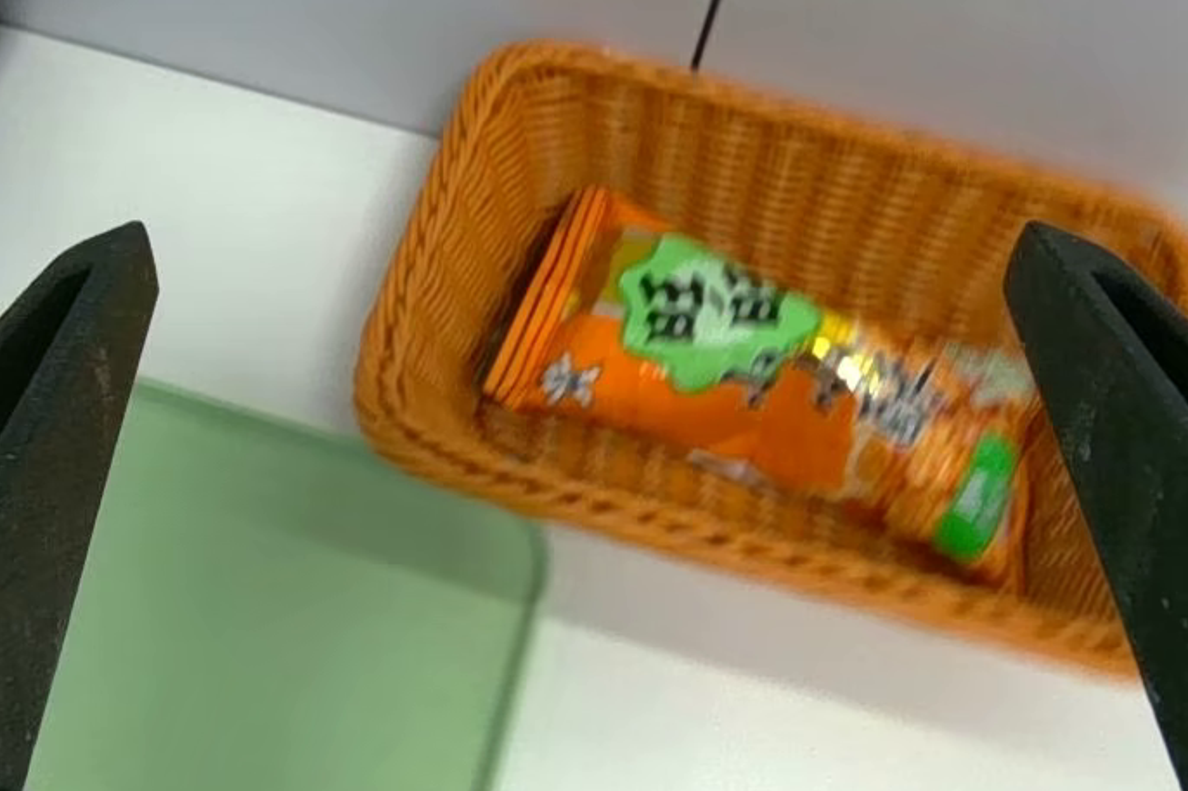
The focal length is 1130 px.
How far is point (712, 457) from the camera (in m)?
0.44
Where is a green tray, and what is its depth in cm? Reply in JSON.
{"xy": [305, 598], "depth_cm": 43.0}
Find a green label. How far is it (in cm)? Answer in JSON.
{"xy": [721, 324], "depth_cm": 41.7}
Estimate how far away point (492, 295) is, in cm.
47.2
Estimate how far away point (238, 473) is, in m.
0.45
